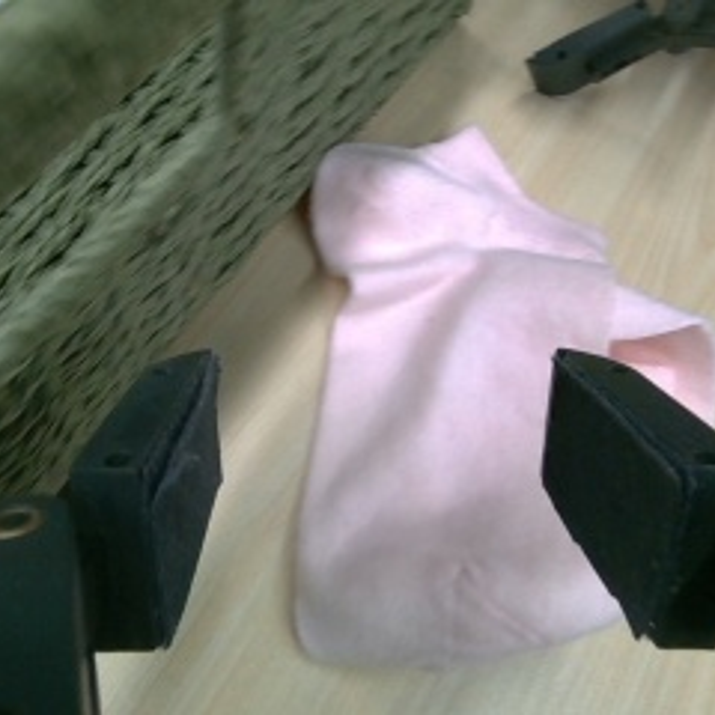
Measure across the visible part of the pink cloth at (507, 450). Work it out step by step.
True size ≈ 14.1 cm
Edges: (498, 658), (520, 190)
Size in the image = √((520 − 498)² + (658 − 190)²) = 469 px
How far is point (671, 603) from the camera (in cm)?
7.2
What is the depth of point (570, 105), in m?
0.24
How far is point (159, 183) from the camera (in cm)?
10.9
